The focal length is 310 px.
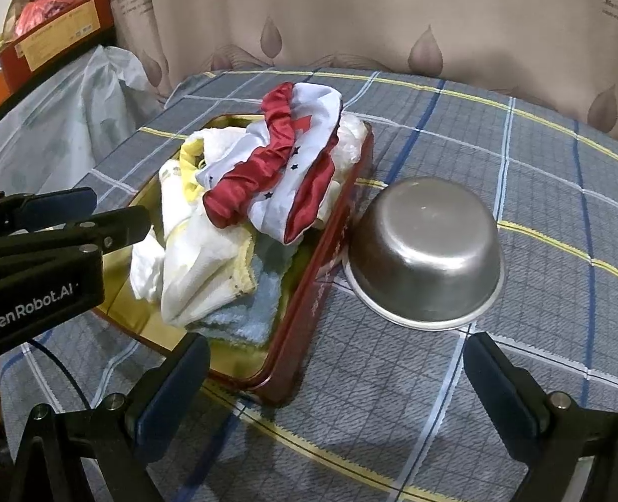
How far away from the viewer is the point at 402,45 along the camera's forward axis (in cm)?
36.0

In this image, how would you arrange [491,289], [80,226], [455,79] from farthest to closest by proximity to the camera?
[455,79] → [491,289] → [80,226]

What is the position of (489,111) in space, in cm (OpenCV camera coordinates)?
(23.2, -18.3, 32.4)

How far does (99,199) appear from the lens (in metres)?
0.328

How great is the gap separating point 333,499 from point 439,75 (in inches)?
19.33

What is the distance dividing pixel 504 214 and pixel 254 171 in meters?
0.213

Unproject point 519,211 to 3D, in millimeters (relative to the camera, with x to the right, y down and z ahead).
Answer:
(189, -35, 231)

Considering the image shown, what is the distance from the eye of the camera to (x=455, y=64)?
0.340m

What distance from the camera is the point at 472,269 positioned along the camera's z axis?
169mm

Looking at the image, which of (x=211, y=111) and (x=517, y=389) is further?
(x=211, y=111)

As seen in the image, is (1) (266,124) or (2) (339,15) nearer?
(1) (266,124)

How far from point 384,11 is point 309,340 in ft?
1.417

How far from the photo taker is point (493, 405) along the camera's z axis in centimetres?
7.3

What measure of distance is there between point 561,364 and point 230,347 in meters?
0.226

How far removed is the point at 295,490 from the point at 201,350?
0.109m

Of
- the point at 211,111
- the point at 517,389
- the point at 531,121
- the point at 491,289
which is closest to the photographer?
the point at 517,389

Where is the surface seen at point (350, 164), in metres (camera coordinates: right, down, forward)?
(0.029, -0.062, 0.212)

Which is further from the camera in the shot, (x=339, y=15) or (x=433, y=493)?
(x=339, y=15)

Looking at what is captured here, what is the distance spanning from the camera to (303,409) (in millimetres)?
165

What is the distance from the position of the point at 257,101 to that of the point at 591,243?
17.84 inches

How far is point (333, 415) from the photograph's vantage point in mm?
160

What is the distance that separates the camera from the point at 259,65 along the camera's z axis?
0.527 meters

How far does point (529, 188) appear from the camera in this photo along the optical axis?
24.7 centimetres
